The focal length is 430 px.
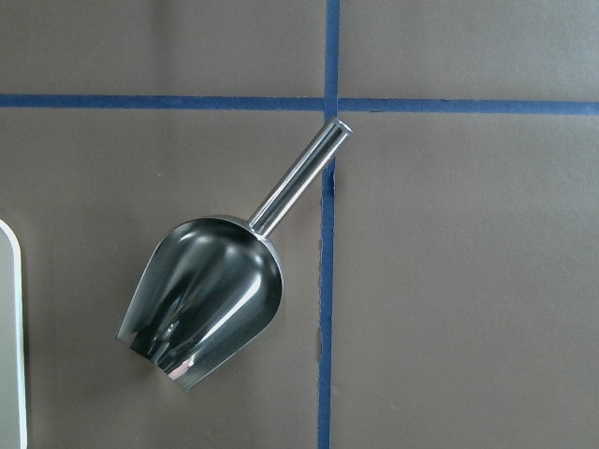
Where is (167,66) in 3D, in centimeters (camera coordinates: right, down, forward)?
(-10.3, -12.0, 33.2)

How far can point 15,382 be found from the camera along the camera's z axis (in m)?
0.35

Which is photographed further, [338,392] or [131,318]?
[338,392]

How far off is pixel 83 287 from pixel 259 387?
6.43 inches

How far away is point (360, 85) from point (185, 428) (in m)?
0.31

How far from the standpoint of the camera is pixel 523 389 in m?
0.35

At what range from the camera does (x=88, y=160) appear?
33.8cm

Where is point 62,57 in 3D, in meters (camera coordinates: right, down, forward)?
(-0.183, -0.127, 0.332)

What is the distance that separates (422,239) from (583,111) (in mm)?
158

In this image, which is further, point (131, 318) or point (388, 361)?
point (388, 361)

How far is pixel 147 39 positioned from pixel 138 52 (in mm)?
12

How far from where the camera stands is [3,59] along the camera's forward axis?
1.089ft

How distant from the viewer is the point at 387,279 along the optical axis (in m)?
0.35

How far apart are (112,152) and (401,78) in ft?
0.76

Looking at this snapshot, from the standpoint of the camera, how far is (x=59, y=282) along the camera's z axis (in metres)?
0.35

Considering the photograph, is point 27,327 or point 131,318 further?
point 27,327

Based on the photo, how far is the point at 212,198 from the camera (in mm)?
341

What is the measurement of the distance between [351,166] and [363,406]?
196mm

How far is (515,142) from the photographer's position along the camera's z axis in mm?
336

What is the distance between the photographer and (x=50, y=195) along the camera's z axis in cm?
34.1

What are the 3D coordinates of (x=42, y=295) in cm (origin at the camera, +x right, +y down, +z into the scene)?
(-20.8, 5.8, 34.8)
